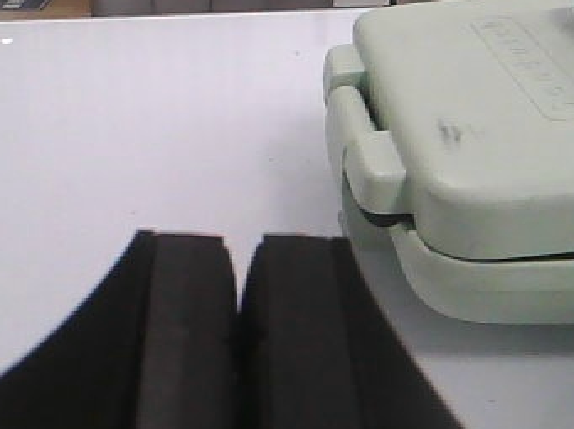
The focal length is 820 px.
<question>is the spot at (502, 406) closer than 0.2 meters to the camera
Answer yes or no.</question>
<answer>No.</answer>
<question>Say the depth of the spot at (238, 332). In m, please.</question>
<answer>It's 0.099 meters away.</answer>
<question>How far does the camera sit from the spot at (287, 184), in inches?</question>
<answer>Approximately 21.9 inches.</answer>
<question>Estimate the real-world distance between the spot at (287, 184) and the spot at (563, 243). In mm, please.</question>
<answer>That's roughly 229 millimeters.</answer>
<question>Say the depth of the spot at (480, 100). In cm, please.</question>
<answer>Maybe 42.3 centimeters.</answer>
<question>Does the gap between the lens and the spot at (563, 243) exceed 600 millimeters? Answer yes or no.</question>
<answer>No.</answer>
